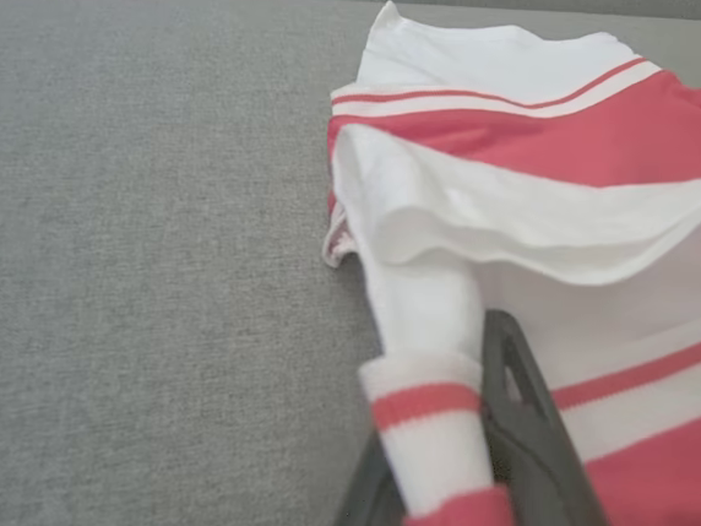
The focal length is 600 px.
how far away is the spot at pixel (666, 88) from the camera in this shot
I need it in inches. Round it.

It's roughly 10 in from the lens.

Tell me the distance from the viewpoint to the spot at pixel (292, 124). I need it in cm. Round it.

Roughly 25 cm.

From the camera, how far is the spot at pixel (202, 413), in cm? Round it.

The camera is 16 cm from the spot at pixel (202, 413).

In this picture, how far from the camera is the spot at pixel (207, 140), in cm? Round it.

The camera is 24 cm from the spot at pixel (207, 140).

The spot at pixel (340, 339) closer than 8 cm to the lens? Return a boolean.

false

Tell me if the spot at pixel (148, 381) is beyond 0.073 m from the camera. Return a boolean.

true

